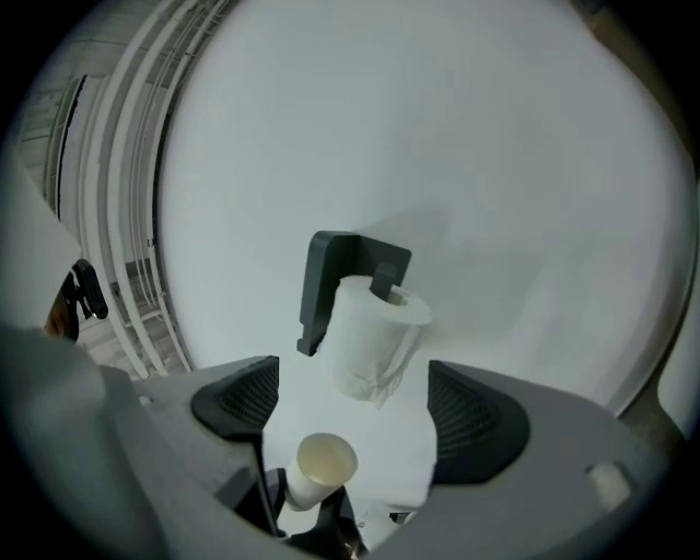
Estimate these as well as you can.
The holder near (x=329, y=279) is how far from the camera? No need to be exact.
19 centimetres
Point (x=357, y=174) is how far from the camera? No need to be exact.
22 centimetres
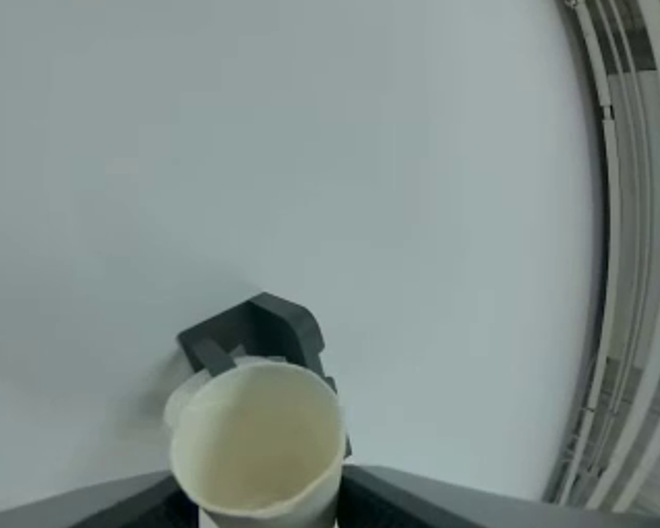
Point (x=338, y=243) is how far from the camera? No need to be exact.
36 centimetres
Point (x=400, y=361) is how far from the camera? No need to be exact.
46 centimetres
